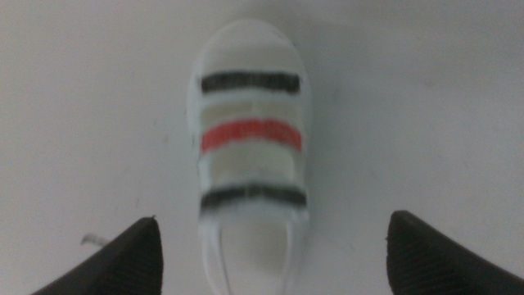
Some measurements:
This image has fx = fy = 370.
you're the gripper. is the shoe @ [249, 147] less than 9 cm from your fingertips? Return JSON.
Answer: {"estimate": true}
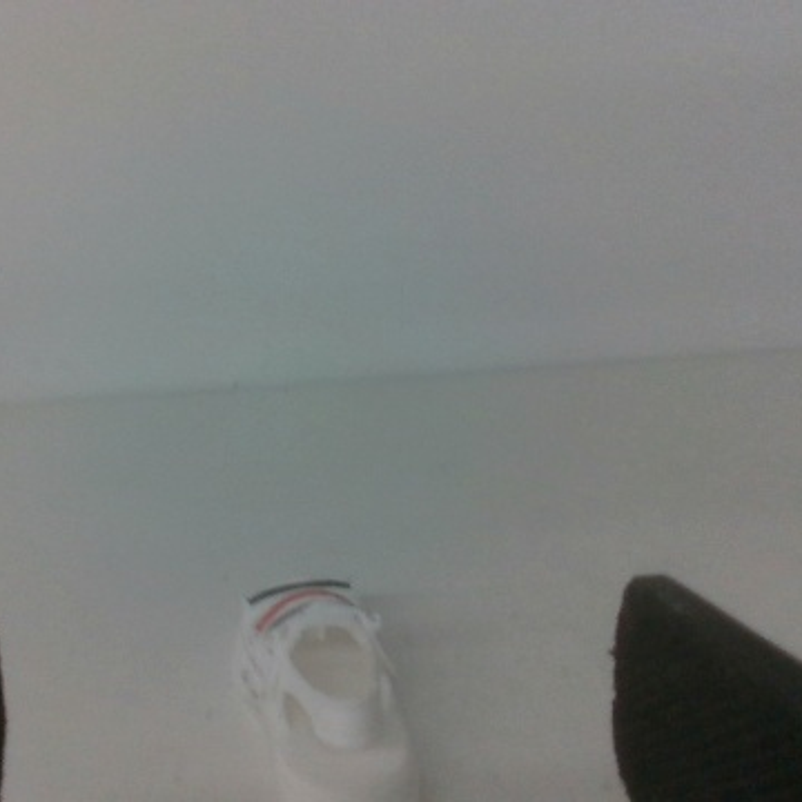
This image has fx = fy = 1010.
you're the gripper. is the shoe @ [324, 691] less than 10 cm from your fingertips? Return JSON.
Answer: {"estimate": false}
